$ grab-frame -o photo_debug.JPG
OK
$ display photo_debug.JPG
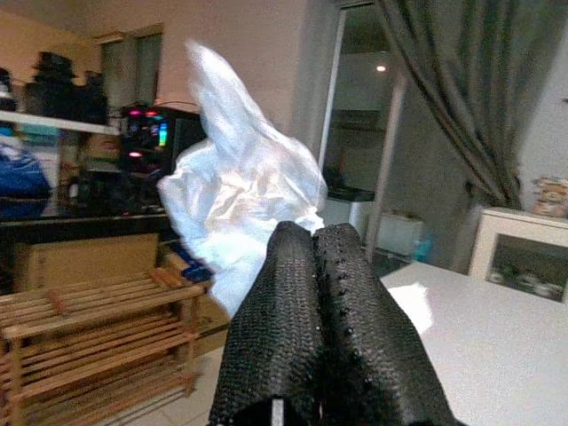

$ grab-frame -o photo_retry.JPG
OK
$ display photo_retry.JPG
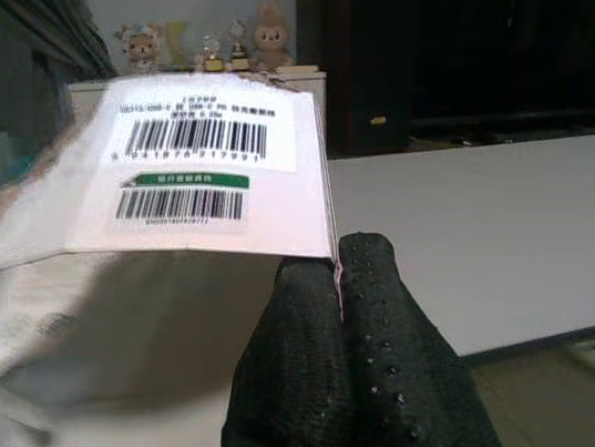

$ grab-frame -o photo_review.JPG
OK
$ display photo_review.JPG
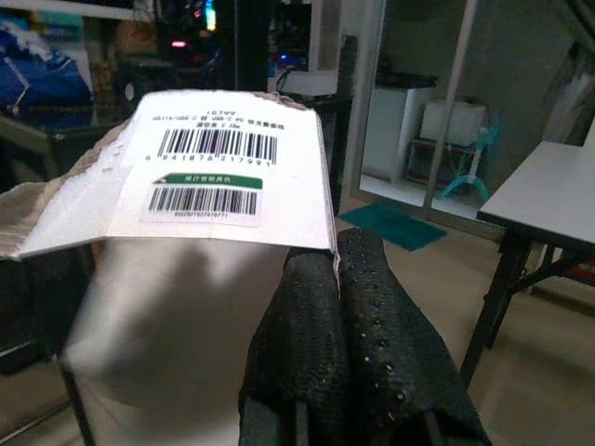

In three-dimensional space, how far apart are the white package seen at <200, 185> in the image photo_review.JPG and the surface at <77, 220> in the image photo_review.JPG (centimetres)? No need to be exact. Approx. 3 centimeters
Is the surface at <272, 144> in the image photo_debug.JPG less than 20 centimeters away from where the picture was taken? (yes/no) Yes
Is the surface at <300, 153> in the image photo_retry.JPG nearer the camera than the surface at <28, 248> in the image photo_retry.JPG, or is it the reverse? The surface at <28, 248> in the image photo_retry.JPG
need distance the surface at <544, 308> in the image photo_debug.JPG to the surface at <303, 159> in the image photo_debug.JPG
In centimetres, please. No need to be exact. Approx. 98 centimeters
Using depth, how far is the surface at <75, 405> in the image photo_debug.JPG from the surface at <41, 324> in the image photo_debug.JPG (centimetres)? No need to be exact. Approx. 36 centimeters
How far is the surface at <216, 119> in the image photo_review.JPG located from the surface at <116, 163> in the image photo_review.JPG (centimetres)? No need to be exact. Approx. 3 centimeters
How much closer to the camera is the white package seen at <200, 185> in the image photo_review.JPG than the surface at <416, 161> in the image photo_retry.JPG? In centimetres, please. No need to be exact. 80 centimeters
